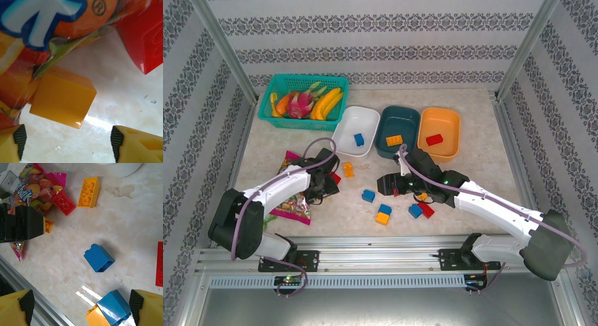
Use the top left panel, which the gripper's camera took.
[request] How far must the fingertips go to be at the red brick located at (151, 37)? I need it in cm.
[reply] 8.2 cm
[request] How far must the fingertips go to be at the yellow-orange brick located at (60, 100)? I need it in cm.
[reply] 2.3 cm
